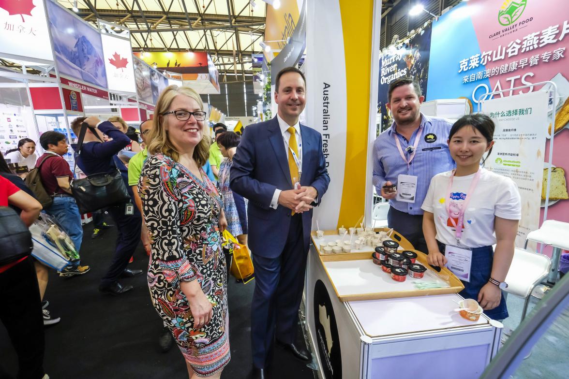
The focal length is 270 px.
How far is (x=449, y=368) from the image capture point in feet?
3.21

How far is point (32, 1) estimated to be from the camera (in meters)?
3.29

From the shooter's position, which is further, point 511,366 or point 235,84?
point 235,84

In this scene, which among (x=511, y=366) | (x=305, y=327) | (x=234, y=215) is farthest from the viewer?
(x=234, y=215)

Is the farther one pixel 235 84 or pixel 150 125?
pixel 235 84

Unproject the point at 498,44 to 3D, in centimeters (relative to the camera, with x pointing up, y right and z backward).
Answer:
(207, 306, -379)

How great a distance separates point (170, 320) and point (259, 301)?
2.04 feet

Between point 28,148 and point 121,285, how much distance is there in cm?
304

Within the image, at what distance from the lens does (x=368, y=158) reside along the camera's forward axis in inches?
74.2

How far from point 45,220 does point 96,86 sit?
357cm

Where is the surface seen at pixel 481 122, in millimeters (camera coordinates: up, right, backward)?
(320, 932, -1257)

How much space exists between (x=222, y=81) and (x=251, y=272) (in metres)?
21.3

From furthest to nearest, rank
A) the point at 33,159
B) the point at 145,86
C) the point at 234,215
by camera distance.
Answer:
the point at 145,86
the point at 33,159
the point at 234,215

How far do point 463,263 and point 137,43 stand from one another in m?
17.2

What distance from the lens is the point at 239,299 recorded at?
9.02 feet

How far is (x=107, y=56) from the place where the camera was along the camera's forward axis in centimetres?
525

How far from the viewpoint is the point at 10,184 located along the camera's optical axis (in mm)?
1426

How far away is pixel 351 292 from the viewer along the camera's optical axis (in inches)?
45.7

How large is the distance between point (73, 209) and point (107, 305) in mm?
1195

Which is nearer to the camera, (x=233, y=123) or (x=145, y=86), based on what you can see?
(x=145, y=86)

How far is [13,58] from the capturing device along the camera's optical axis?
3.26 m

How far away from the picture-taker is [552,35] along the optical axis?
312cm

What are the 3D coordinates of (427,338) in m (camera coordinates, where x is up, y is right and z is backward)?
(-0.52, 0.50, -0.93)
